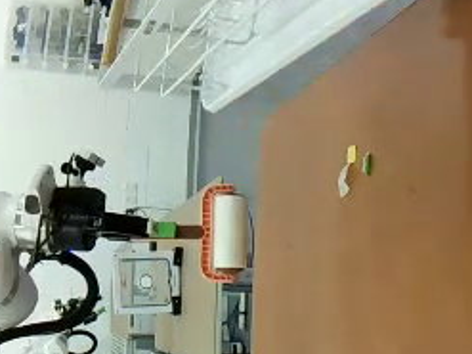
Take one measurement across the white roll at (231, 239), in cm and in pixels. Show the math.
Actual size: about 10.0 cm
Edges: (231, 196), (231, 268)
Size in the image = 268 - 196 = 72 px
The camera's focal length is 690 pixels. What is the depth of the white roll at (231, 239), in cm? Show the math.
Distance from the camera = focal length * actual size / size in the image = 690 * 10.0 / 72 = 95.8 cm
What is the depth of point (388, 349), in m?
0.807
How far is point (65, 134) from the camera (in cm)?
331.3
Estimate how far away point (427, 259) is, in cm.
74.4
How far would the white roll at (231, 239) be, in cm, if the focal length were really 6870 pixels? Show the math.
Distance from the camera = focal length * actual size / size in the image = 6870 * 10.0 / 72 = 954.2 cm
